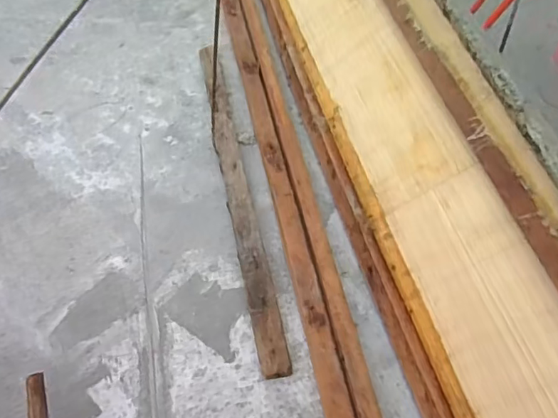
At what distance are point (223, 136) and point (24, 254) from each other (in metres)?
0.681

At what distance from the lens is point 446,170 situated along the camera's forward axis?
1466 mm

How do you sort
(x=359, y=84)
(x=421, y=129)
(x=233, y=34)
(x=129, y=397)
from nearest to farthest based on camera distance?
(x=129, y=397)
(x=421, y=129)
(x=359, y=84)
(x=233, y=34)

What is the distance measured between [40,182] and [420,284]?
45.91 inches

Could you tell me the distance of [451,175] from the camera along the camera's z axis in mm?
1453

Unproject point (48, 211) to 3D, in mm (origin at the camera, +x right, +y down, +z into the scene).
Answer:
(-693, 8, 1556)

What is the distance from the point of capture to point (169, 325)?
1361 millimetres

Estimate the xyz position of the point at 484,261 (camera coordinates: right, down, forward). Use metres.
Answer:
(0.498, 0.127, 1.303)

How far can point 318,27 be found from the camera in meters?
1.976

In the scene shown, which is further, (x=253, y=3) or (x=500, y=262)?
(x=253, y=3)

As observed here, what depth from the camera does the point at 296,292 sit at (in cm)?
138.9

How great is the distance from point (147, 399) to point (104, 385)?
0.380ft

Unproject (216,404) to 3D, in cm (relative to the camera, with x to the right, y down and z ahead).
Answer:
(-15.0, 46.6, 124.9)

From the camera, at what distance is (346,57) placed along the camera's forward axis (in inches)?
71.47

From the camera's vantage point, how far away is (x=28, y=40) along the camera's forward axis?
2.028 metres

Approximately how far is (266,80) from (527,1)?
1.099 meters

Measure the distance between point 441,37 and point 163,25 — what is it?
3.551ft

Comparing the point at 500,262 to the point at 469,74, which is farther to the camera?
the point at 469,74

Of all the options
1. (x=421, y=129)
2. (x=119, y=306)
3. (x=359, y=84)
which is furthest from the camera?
(x=359, y=84)

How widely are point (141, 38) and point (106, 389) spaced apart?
1343 mm

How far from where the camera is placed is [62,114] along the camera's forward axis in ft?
5.896

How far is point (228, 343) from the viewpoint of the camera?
4.387 feet

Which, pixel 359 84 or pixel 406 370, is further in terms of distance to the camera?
pixel 359 84
